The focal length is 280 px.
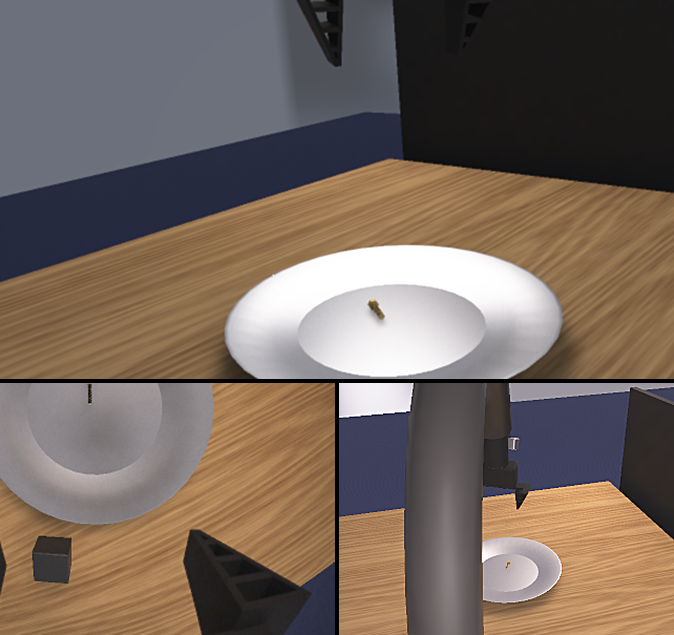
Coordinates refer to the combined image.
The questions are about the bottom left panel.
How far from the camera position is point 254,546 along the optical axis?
403 mm

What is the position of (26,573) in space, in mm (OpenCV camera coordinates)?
(-187, 92, 340)

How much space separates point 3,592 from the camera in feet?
1.13

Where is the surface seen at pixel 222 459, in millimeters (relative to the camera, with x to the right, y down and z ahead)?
(69, -58, 337)

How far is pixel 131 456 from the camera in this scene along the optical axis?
30.6 centimetres

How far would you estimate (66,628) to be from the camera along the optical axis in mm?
394

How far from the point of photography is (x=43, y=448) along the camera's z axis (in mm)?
278

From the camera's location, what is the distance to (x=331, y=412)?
35.2 cm

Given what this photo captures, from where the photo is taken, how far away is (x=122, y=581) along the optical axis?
1.232 ft

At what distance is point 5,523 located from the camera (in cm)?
30.5
